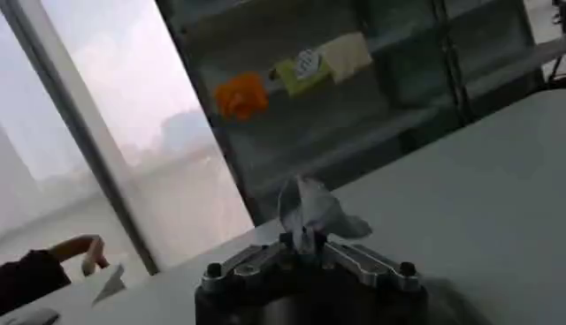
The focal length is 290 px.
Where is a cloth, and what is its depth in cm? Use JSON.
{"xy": [345, 52], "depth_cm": 115.2}
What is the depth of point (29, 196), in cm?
155.8
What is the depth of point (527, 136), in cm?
54.5
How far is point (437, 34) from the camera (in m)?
1.118
